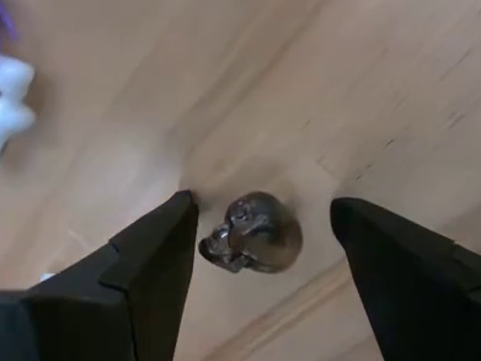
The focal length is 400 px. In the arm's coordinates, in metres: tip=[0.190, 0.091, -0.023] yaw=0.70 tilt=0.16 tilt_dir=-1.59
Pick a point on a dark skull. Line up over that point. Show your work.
Dark skull: at (252, 232)
Where the gripper would land: (276, 213)
Error right in the picture ≈ -0.006 m
Error up in the picture ≈ 0.001 m
Picture right, in the arm's axes = (cos(yaw), sin(yaw)) = (cos(0.70), sin(0.70)) = (0.765, 0.644)
Picture up, in the arm's axes = (-sin(yaw), cos(yaw)) = (-0.644, 0.765)
Move = error right × picture right + error up × picture up = -0.006 × (0.765, 0.644) + 0.001 × (-0.644, 0.765) = (-0.005, -0.003) m
New position = tip + move = (0.190, 0.091) + (-0.005, -0.003) = (0.185, 0.088) m
Distance to move = √((-0.005)² + (-0.003)²) = 0.006 m
Lined up before the move (within 0.02 m)? 0.006 < 0.02, so yes
